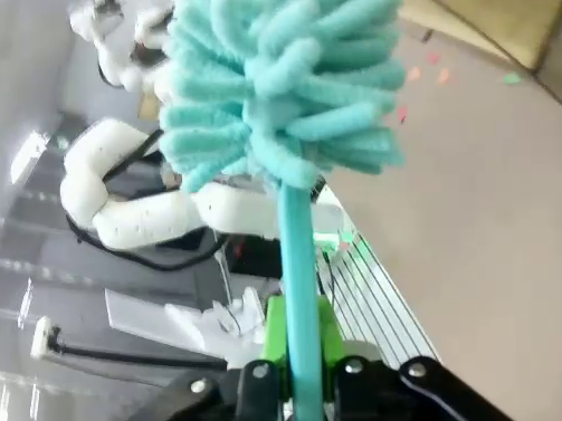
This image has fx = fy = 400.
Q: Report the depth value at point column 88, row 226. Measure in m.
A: 0.863 metres
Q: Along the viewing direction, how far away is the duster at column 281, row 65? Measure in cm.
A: 10.0 centimetres
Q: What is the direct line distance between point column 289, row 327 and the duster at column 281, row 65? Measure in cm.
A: 7.2 centimetres
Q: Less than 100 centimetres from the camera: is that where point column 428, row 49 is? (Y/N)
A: Y
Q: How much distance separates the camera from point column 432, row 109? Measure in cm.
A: 63.1 centimetres
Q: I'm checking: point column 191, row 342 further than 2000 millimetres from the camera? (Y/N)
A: N
